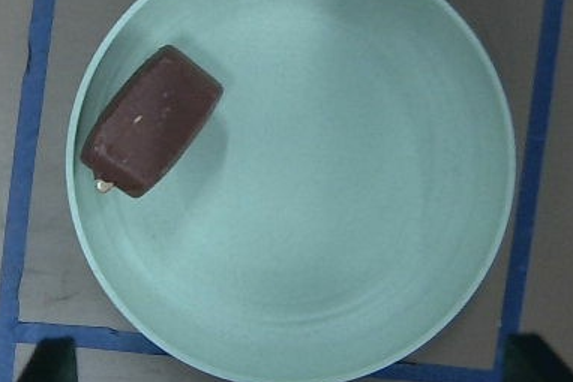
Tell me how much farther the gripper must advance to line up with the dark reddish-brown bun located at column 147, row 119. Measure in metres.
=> 0.128 m
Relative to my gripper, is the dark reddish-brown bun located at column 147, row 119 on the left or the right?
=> Left
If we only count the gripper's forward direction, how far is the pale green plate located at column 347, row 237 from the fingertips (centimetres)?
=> 17.0 cm
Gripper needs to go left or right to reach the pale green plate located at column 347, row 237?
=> Right
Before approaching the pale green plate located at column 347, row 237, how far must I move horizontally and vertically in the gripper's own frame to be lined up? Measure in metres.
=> Right by 0.043 m, down by 0.025 m
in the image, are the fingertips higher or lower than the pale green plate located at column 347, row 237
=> Lower
